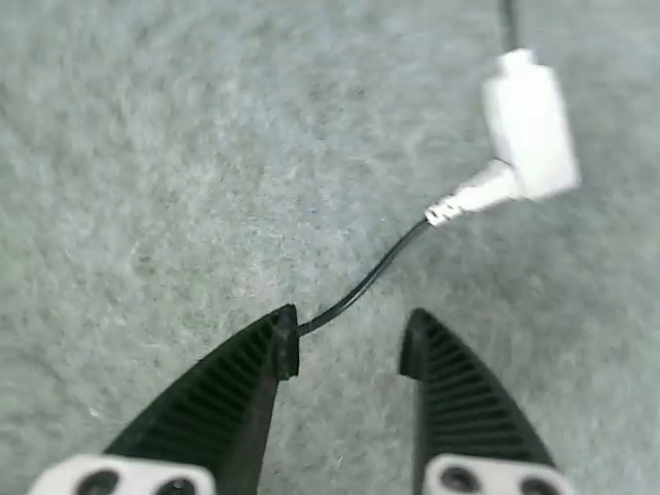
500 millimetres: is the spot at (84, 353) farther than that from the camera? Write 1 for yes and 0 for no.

0

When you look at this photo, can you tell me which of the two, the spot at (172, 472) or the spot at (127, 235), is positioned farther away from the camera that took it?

the spot at (127, 235)

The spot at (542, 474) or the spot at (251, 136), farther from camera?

the spot at (251, 136)

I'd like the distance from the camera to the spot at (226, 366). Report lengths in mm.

105 millimetres

